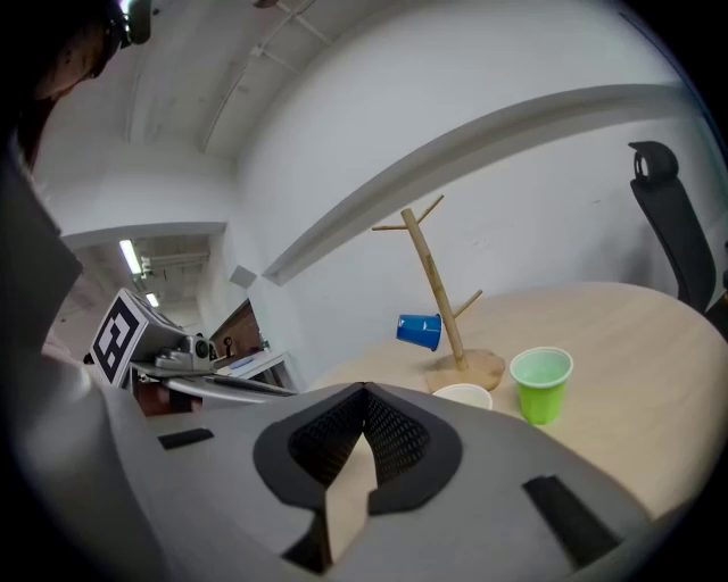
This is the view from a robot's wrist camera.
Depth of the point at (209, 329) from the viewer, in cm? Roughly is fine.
366 cm

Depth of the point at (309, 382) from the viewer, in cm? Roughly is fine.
145 cm

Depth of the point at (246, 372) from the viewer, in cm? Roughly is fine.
100 cm

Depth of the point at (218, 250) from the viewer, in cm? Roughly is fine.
228 cm

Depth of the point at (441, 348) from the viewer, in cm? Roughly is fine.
45 cm

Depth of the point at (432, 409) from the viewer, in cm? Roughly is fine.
7 cm

